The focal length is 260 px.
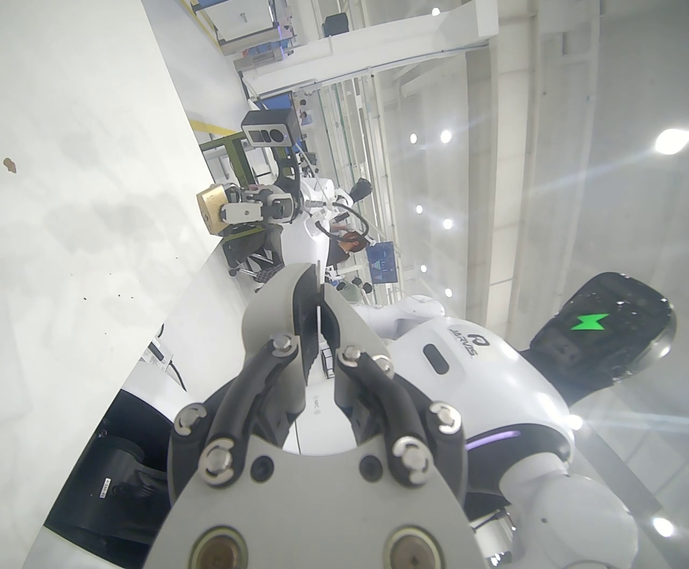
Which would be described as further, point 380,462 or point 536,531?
point 536,531

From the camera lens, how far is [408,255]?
576.0cm

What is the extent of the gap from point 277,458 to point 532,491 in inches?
16.74

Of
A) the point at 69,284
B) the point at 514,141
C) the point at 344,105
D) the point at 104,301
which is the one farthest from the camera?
the point at 344,105

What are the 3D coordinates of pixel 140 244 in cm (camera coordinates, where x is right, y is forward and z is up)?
(-28.1, 37.9, 6.5)

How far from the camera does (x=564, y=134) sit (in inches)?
109.20

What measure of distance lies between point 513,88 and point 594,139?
1.149 metres

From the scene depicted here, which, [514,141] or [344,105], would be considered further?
[344,105]

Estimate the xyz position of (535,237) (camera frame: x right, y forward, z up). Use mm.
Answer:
(3006, 3558, 706)

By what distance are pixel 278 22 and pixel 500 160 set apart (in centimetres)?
402.4

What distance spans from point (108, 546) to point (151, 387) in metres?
0.335

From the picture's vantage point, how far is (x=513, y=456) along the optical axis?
0.337 metres

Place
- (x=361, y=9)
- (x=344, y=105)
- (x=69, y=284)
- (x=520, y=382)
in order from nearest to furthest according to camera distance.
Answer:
(x=69, y=284) < (x=520, y=382) < (x=361, y=9) < (x=344, y=105)

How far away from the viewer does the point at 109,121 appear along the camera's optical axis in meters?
0.365

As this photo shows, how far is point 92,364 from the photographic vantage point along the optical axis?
0.838 feet

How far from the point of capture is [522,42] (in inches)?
107.59

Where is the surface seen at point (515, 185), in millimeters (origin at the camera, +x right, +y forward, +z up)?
(2684, 3500, 1439)

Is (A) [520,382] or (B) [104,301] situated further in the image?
(A) [520,382]

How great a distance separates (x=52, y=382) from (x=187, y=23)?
4.296 m

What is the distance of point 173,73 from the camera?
7.017ft

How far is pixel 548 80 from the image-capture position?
8.927ft

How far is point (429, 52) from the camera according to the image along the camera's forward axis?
3430 mm

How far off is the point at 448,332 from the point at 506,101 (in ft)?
13.454
